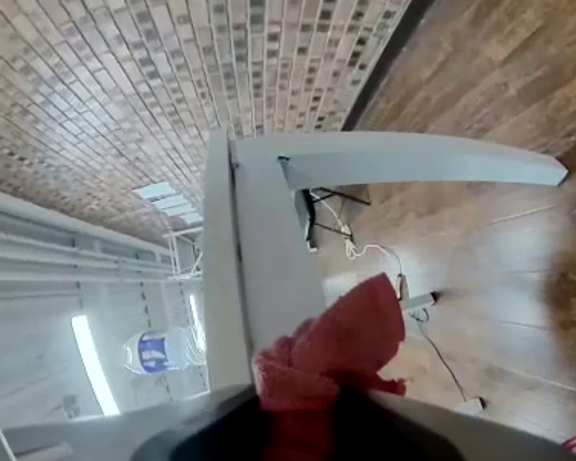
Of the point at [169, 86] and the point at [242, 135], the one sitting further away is the point at [242, 135].
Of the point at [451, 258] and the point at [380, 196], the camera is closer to the point at [451, 258].
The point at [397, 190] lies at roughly 112.5 cm from the camera.
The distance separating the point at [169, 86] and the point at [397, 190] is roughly 117.4 cm.
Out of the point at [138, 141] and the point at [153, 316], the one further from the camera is the point at [153, 316].
